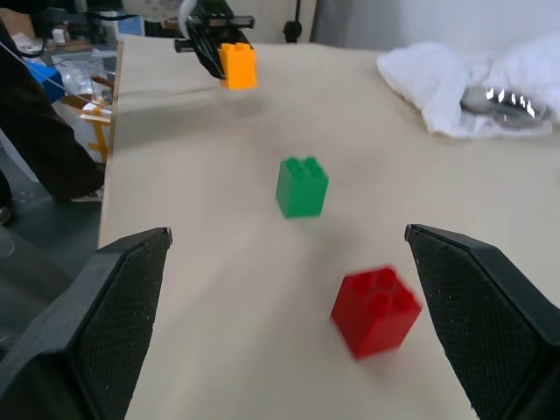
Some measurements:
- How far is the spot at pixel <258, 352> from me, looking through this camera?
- That's 187 mm.
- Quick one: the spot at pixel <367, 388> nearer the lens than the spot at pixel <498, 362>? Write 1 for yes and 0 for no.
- 0
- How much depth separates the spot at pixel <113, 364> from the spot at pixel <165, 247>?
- The spot at pixel <165, 247> is 40 mm farther back.
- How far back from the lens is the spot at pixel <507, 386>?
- The camera is 62 mm from the spot at pixel <507, 386>.
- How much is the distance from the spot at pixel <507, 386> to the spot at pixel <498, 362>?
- Around 4 mm.
